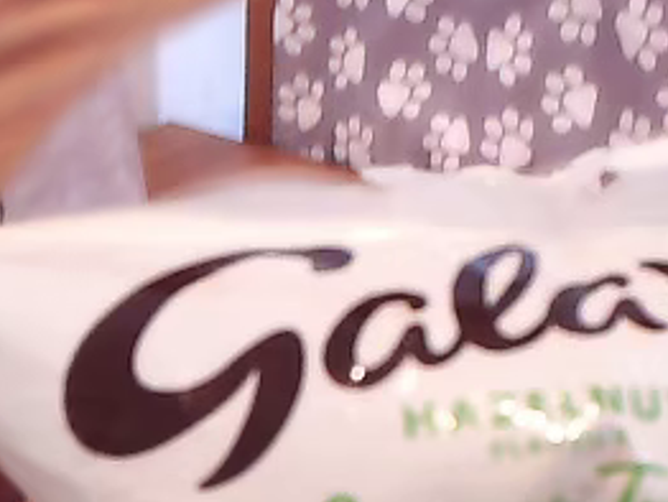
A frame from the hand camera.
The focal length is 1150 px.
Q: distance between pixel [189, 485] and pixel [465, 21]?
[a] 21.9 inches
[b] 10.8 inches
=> [a] 21.9 inches
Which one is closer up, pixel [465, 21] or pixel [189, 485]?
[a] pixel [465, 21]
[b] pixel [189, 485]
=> [b] pixel [189, 485]
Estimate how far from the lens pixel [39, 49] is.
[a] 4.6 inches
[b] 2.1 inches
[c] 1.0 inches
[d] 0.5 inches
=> [a] 4.6 inches
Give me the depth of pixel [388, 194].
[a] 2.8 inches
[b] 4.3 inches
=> [b] 4.3 inches
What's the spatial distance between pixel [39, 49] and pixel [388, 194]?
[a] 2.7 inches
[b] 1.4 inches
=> [b] 1.4 inches
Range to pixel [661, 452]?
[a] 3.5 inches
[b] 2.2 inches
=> [a] 3.5 inches
